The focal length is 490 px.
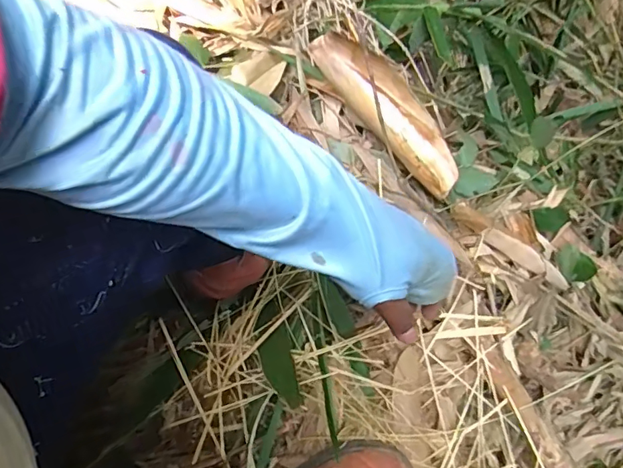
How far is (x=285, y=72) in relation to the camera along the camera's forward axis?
897 millimetres

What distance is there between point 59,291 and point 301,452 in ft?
1.404

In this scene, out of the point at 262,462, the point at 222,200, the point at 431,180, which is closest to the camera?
the point at 222,200

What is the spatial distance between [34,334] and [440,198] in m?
0.717

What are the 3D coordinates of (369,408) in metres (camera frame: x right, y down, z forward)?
(0.081, 0.243, 0.689)

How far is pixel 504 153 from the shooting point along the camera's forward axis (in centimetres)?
112.4

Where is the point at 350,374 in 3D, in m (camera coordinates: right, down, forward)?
(0.052, 0.188, 0.662)

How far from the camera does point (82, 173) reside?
252 millimetres

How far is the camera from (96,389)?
58.6cm

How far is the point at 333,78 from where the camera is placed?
0.891 meters

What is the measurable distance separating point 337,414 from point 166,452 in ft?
0.735

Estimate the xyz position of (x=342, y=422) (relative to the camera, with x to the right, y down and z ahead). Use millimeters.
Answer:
(43, 258, 677)

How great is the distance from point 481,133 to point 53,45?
1.167 m

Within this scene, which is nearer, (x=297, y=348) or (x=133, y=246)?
(x=133, y=246)

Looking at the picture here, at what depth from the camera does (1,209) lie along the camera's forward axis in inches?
11.87

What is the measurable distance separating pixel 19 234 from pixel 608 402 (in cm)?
111.5

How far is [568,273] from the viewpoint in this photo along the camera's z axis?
2.857 ft

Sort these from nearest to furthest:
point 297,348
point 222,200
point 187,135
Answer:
point 187,135 < point 222,200 < point 297,348

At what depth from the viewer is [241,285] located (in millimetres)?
728

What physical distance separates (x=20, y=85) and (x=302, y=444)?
0.562 meters

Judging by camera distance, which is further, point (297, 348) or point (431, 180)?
point (431, 180)

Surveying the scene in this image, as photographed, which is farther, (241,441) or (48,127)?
(241,441)

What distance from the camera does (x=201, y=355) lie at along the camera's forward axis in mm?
625
